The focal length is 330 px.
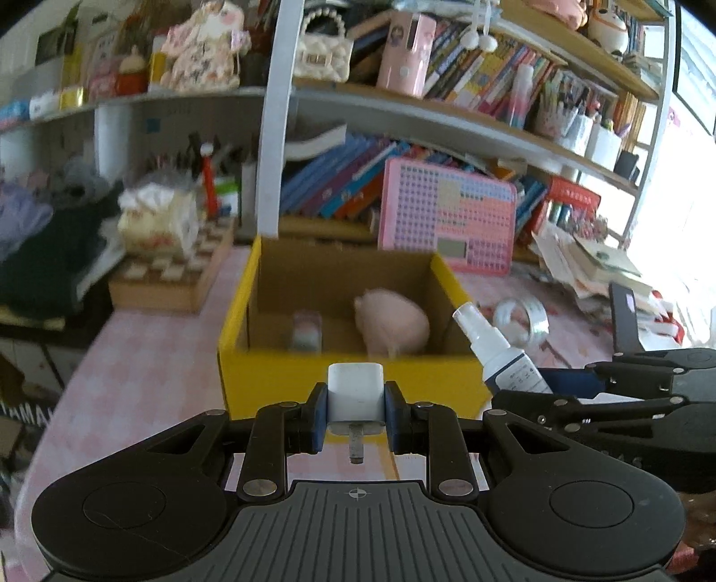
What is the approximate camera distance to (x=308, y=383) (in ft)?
0.803

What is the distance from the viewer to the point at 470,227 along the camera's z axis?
669 mm

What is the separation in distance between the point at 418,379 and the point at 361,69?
578mm

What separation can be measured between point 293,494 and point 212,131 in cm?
90.4

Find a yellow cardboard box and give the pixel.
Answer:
(250, 309)

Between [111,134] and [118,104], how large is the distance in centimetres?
7.6

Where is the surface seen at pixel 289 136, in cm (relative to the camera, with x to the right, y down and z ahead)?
(-14.5, -36.0, 62.1)

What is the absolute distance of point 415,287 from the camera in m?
0.454

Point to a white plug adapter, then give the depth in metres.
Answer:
(355, 393), 0.130 metres

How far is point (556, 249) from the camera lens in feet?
2.256

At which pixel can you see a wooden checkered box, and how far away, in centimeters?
(174, 272), 41.8 centimeters

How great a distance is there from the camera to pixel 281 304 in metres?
0.445

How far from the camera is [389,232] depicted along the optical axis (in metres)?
0.637

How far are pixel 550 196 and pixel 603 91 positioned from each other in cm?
34.9

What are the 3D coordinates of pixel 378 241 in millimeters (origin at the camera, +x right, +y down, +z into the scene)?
(37, -130, 640)

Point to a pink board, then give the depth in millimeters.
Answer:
[445,214], 653 millimeters

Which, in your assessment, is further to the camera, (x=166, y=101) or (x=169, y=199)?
(x=166, y=101)

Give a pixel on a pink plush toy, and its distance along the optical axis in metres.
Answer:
(392,325), 0.376 metres

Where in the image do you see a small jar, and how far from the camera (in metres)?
(306, 331), 0.375 metres

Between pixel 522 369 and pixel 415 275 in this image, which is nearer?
pixel 522 369

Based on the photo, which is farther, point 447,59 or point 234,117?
point 234,117

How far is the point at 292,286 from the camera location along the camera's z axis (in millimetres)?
432

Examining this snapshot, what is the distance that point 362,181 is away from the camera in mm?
665
